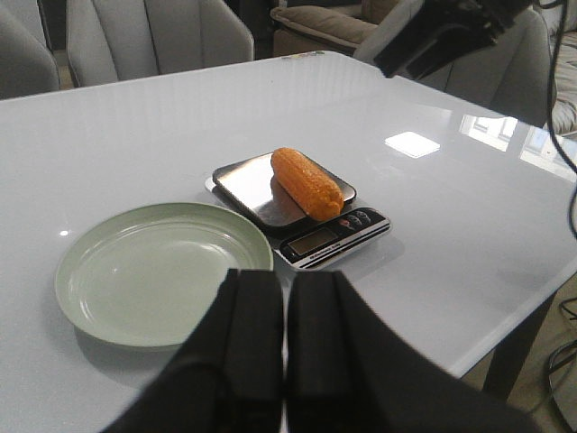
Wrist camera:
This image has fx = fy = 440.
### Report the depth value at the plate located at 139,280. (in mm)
432 millimeters

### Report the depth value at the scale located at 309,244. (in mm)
471 millimeters

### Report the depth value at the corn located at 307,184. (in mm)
476 millimeters

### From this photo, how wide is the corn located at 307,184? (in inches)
2 inches

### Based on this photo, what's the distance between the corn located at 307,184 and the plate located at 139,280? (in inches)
8 inches

